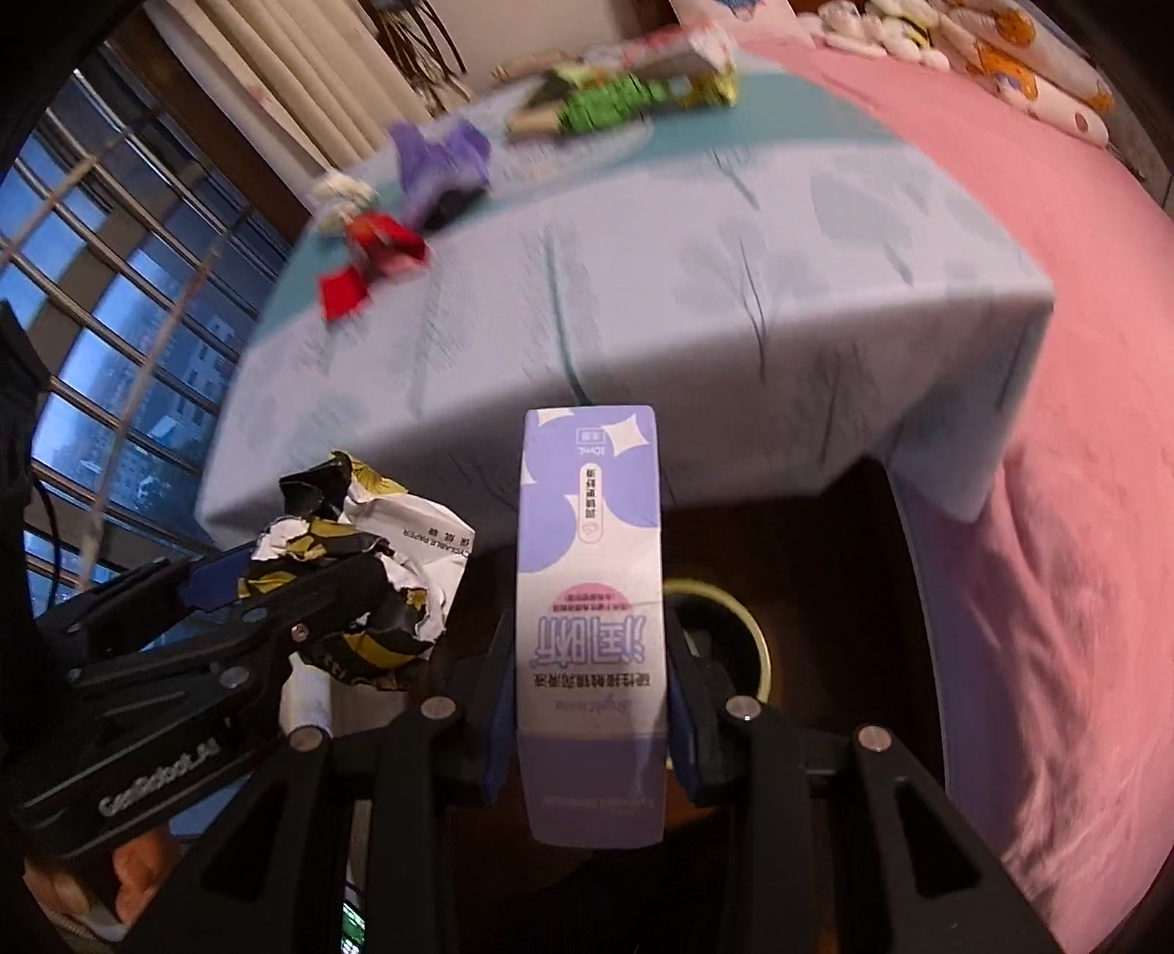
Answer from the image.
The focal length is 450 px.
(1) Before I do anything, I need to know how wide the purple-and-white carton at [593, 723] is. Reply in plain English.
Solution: The breadth of the purple-and-white carton at [593, 723] is about 33 millimeters.
